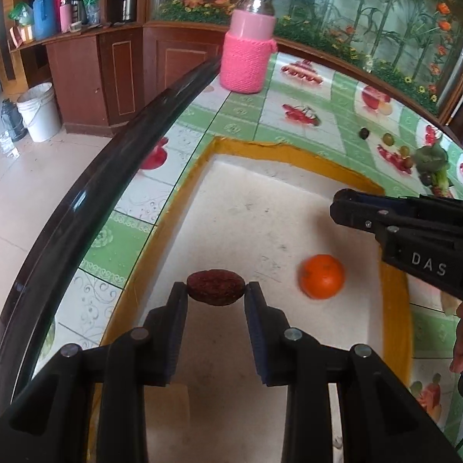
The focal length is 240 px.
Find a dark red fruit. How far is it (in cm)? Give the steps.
Position in the image: (215, 287)
Endpoints: (186, 287), (245, 287)
Apparent span = 245 − 186 = 59 px
True span ≈ 3.0 cm
Depth = focal length × true span ÷ apparent span = 240 × 3.0 ÷ 59 = 12.2 cm
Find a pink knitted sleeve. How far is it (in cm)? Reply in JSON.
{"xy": [248, 59], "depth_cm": 29.0}
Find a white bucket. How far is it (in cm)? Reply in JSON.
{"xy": [39, 111], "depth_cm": 110.8}
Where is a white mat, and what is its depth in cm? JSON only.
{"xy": [249, 209], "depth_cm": 21.0}
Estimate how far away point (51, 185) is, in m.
1.103
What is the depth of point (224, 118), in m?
0.294
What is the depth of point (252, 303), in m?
0.101
